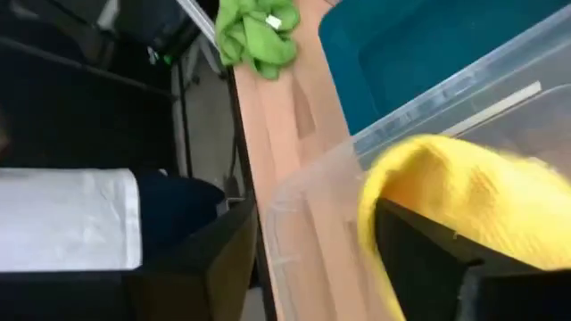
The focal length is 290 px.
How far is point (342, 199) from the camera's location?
346 millimetres

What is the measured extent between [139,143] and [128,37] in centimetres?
168.4

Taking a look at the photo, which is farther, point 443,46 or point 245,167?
point 245,167

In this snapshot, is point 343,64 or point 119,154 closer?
point 343,64

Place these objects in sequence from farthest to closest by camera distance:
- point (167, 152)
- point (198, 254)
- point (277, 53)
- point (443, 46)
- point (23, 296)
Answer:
point (167, 152) > point (277, 53) > point (443, 46) > point (198, 254) > point (23, 296)

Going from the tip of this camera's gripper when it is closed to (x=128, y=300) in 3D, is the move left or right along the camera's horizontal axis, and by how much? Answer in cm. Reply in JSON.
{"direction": "left", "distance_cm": 3.1}

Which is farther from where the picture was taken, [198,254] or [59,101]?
[59,101]

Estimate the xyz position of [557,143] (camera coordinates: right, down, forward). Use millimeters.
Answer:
(203, -14, 218)

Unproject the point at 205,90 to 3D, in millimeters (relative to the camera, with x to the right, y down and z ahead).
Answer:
(-675, -567, 2300)

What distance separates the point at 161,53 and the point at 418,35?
636mm

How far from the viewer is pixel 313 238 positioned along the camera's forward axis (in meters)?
0.365

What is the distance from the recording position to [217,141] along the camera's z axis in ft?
6.908

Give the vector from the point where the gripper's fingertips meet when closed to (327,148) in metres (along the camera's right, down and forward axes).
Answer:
(0.037, -0.035, 0.260)

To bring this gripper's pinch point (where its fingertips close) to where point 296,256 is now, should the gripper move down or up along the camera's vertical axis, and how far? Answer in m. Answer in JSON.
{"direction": "down", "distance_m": 0.105}

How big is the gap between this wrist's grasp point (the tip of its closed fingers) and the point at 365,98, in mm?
241

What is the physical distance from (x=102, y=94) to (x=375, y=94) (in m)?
2.333

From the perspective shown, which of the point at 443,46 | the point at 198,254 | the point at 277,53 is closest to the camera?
the point at 198,254

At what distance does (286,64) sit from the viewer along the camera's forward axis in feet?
1.439

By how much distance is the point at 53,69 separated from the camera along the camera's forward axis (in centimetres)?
191.5

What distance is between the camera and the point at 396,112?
159mm

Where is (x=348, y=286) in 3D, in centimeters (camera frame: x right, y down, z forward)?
(6.5, 14.1, 32.5)

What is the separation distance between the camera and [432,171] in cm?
11.4

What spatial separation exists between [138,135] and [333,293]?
2238 millimetres

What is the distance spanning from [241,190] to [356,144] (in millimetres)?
316

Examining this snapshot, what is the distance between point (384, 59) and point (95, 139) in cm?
216.7

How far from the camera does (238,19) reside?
473 millimetres

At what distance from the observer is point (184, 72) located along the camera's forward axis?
255.3cm
